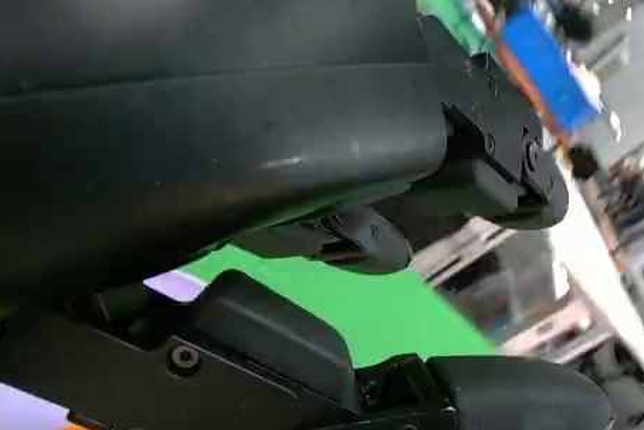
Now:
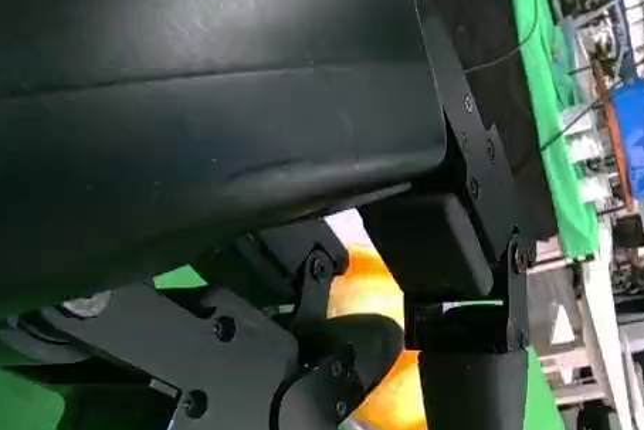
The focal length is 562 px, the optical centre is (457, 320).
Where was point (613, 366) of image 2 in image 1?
[614, 305]
